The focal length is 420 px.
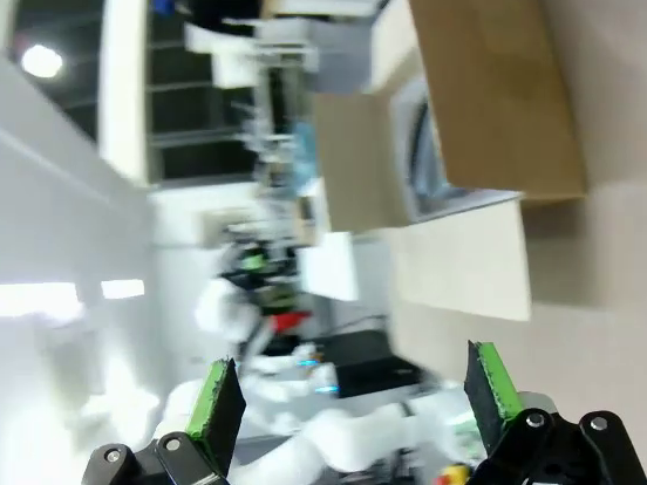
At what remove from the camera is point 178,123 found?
5220 millimetres

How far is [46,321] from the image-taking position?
231.3 centimetres

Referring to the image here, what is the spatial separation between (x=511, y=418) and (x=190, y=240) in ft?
18.006

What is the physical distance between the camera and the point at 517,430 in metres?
0.088

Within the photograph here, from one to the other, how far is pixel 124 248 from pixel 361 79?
2980 millimetres

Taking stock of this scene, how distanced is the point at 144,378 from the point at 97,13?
14.230ft

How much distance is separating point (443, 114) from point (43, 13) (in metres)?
5.874

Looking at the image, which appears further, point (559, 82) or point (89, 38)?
point (89, 38)

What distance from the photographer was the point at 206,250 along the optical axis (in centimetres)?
532.2

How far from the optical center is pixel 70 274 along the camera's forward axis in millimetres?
2841

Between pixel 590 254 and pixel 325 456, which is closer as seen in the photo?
pixel 590 254

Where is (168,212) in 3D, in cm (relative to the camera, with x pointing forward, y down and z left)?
(522.4, -39.3, 198.5)

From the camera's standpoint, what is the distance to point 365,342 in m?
3.027

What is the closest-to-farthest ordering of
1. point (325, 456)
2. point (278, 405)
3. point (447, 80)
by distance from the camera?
point (447, 80) < point (325, 456) < point (278, 405)

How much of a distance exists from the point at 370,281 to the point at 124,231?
2754mm

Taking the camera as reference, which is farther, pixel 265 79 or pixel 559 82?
pixel 265 79

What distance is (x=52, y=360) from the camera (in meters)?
2.250

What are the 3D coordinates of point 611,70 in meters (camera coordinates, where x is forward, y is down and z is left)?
(0.341, -0.180, -0.291)

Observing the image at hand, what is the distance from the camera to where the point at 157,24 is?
486.1 centimetres

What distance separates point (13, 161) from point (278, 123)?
350.2 centimetres

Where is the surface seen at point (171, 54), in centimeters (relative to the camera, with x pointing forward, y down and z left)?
(512.9, -253.8, 204.1)

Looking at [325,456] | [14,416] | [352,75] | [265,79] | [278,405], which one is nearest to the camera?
[325,456]

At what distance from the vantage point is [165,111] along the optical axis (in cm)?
516.5
